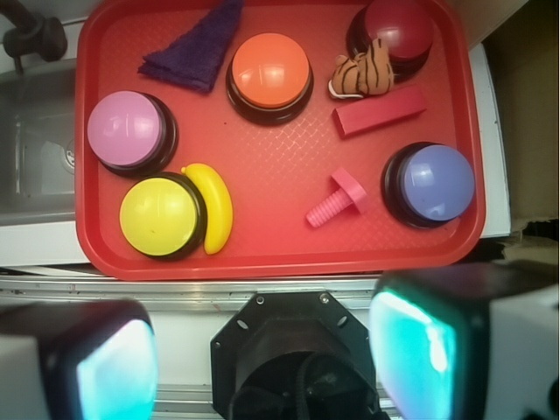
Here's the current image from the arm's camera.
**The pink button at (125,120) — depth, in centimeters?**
25.5

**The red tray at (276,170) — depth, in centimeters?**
29.1

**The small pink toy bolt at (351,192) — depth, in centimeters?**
25.3

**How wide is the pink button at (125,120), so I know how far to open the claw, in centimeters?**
6.8

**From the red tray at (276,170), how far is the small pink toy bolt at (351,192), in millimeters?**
78

